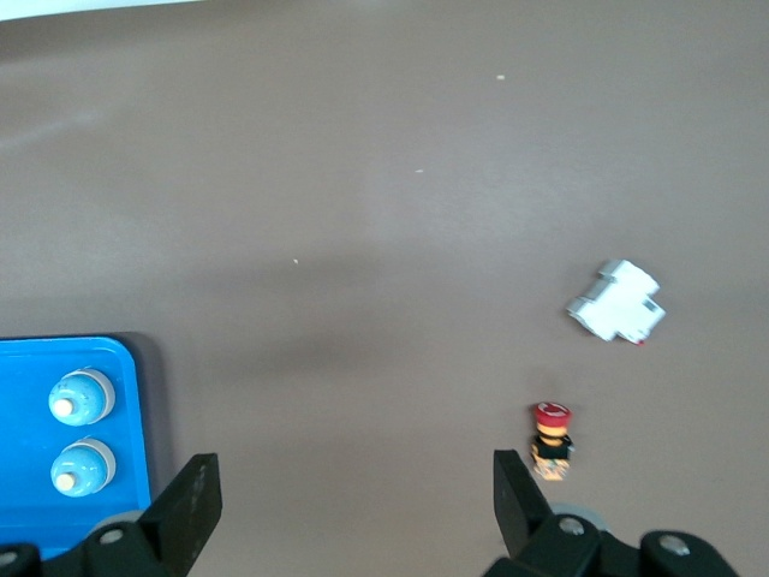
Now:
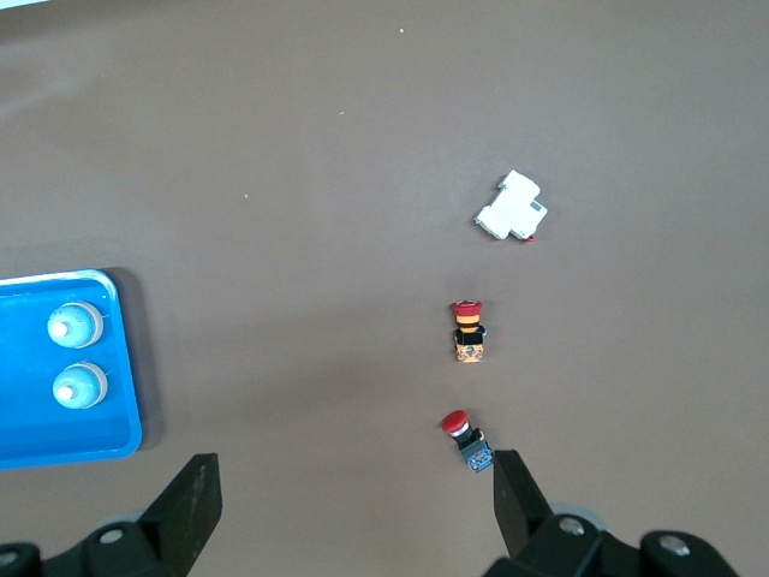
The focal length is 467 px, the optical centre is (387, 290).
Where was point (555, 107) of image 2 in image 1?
[679, 183]
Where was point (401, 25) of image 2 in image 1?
[501, 71]
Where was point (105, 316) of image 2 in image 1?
[117, 387]
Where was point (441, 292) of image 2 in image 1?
[519, 389]
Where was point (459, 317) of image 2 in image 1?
[541, 426]
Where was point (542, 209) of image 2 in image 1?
[658, 310]
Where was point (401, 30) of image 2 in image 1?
[500, 77]
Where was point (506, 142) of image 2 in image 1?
[615, 221]
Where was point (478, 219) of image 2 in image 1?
[577, 313]
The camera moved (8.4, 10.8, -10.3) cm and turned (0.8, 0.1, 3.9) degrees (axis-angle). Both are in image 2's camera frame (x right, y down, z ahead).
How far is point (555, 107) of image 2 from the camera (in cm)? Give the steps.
In image 1: (679, 183)
Lens distortion: small
Without the rotation = (679, 183) rotated by (-0.8, -0.1, -3.9) degrees = (669, 170)
Shift in x = 669 - 555 = 114 px
Pixels from centre = 669 - 387 = 282 px
Depth = (focal length * move right - pixels from centre * move ahead) / shift = (467 * 8.4 - 282 * (-10.3)) / 114 = (3922.8 - (-2904.6)) / 114 = 6827.4 / 114 = 59.9 cm
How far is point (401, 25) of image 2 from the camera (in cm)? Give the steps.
In image 1: (501, 71)
Lens distortion: small
Without the rotation = (501, 71) rotated by (-0.8, -0.1, -3.9) degrees = (485, 72)
Shift in x = 485 - 401 = 84 px
Pixels from centre = 485 - 387 = 98 px
Depth = (focal length * move right - pixels from centre * move ahead) / shift = (467 * 8.4 - 98 * (-10.3)) / 84 = (3922.8 - (-1009.4)) / 84 = 4932.2 / 84 = 58.7 cm
